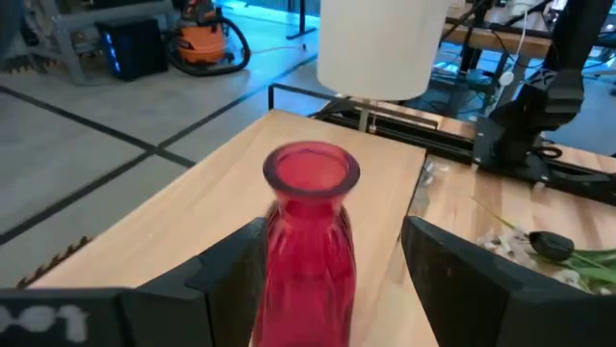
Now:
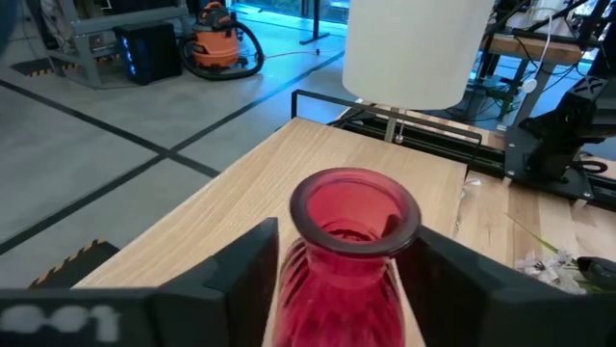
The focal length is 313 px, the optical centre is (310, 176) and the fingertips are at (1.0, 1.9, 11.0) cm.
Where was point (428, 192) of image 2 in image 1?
[390, 173]
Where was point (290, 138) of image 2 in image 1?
[266, 128]
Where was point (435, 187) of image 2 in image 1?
[397, 169]
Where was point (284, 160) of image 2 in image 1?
[260, 149]
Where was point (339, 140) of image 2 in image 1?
[314, 130]
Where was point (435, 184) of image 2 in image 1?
[398, 167]
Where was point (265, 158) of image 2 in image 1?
[242, 148]
